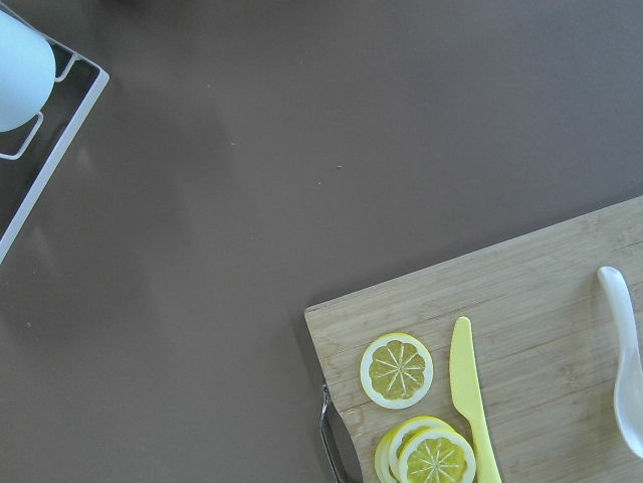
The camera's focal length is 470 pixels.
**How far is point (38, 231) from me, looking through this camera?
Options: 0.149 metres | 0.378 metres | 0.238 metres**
0.378 metres

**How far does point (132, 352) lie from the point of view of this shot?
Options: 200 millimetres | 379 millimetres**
379 millimetres

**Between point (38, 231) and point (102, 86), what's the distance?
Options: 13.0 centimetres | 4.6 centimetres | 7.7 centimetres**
13.0 centimetres

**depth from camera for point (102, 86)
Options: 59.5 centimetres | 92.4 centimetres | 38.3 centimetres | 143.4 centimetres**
38.3 centimetres

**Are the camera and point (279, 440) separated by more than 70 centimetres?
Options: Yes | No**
No

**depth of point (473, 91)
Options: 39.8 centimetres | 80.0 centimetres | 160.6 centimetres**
39.8 centimetres

